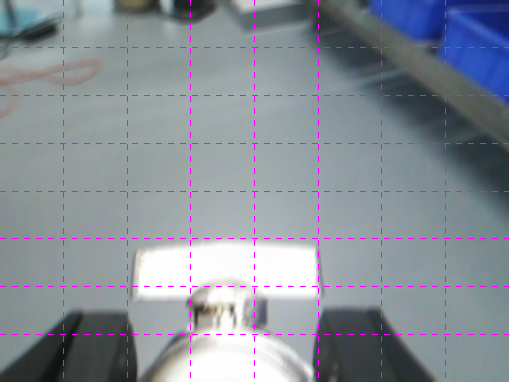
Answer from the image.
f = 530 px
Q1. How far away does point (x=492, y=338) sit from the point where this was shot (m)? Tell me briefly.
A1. About 1.40 m.

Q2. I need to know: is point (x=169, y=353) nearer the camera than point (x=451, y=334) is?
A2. yes

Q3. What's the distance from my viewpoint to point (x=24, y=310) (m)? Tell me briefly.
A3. 1.39 m from the camera.

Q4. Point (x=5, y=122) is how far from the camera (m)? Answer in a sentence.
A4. The depth is 2.02 m.

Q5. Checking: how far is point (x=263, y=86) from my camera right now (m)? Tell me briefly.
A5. About 2.28 m.

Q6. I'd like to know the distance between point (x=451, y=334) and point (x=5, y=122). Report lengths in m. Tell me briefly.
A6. Around 1.71 m, point to point.

